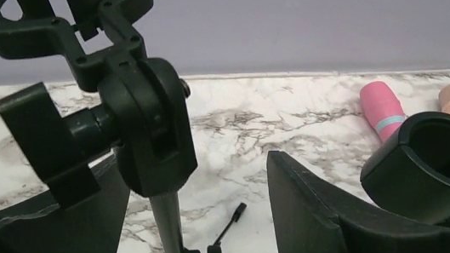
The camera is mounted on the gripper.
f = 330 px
Input: Do I correct left or right to get aligned with the pink microphone @ (x=381, y=107)? Answer in a sentence.
Output: Relative to my fingers, the pink microphone @ (x=381, y=107) is on my right.
Input: Give the depth of the pink microphone @ (x=381, y=107) relative to the camera. Answer in a sentence.
Output: The depth of the pink microphone @ (x=381, y=107) is 43.0 cm.
